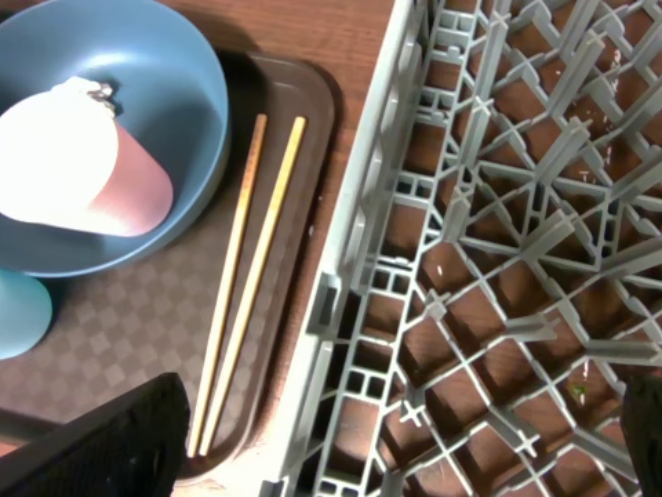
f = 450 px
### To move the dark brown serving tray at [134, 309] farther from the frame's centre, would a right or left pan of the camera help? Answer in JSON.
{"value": "right"}

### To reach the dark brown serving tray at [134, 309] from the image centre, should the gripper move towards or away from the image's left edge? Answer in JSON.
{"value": "towards"}

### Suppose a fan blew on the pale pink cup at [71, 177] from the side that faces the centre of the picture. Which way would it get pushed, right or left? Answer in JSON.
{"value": "left"}

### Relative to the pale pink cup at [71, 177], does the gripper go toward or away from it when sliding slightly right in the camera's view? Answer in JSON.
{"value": "away from"}

